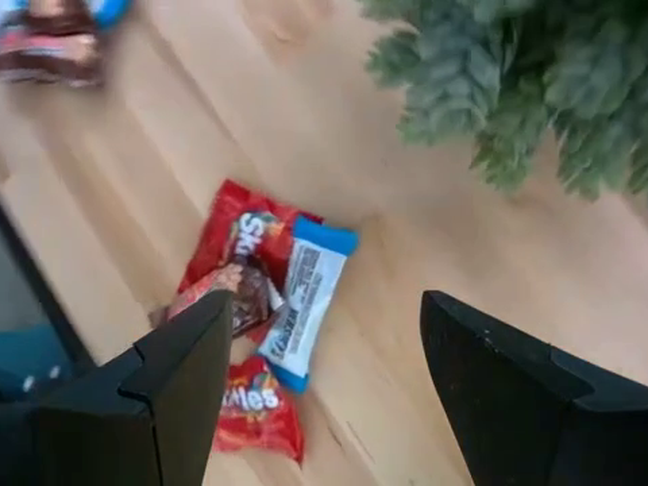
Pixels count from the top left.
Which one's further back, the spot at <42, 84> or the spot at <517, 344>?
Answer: the spot at <42, 84>
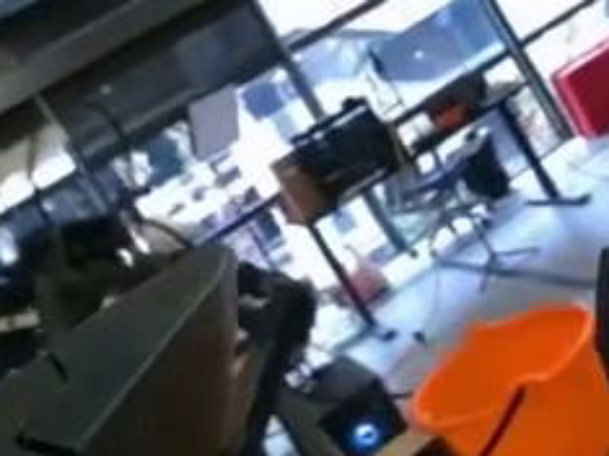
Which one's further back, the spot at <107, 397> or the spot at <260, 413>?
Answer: the spot at <260, 413>
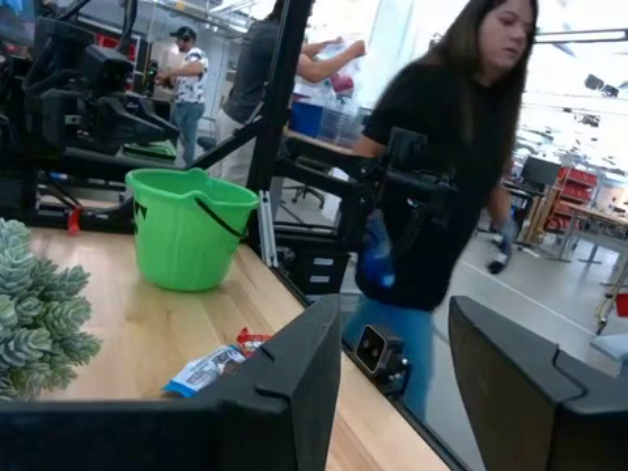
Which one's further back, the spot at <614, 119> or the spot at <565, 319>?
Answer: the spot at <614, 119>
